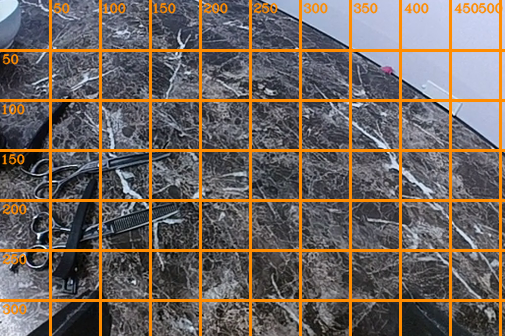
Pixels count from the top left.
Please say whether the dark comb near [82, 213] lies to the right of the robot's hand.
No.
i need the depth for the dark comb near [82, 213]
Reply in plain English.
The distance from the camera to the dark comb near [82, 213] is 0.273 m.
